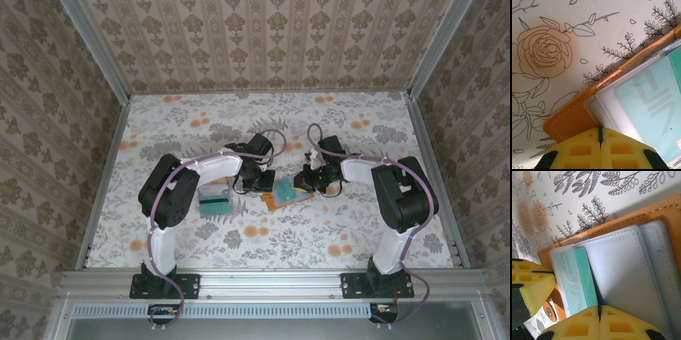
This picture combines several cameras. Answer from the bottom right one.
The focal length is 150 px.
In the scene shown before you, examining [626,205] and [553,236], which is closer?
[626,205]

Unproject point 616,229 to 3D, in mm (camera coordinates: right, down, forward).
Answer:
(11, -13, 78)

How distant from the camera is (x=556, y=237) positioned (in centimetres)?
13.6

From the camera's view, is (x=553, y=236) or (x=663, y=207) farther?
(x=553, y=236)

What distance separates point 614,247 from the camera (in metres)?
0.08

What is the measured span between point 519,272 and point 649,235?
0.12 m

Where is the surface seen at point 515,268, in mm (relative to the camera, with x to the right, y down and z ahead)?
(-76, 13, 138)

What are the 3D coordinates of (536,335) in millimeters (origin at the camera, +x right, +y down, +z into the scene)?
(-146, 196, 355)

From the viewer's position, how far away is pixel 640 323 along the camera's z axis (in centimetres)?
6.8

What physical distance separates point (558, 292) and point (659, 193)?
0.438 ft

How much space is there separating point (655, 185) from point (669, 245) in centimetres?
2.6

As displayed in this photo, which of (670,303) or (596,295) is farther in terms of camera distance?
(596,295)

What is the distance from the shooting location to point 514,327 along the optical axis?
0.426 ft

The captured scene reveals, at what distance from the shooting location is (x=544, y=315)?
248 millimetres

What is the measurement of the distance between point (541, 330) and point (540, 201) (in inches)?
10.57

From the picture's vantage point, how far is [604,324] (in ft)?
0.22

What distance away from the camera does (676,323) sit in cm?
6.8

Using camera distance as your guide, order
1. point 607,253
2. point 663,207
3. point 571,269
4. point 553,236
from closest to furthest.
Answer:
point 663,207 < point 607,253 < point 571,269 < point 553,236

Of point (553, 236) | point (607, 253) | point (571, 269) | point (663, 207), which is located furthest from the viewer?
point (553, 236)

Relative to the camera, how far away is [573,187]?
0.322 feet

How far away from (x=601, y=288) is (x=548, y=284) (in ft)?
0.23

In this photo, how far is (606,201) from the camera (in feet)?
0.27

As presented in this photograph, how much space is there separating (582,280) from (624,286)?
0.03 metres
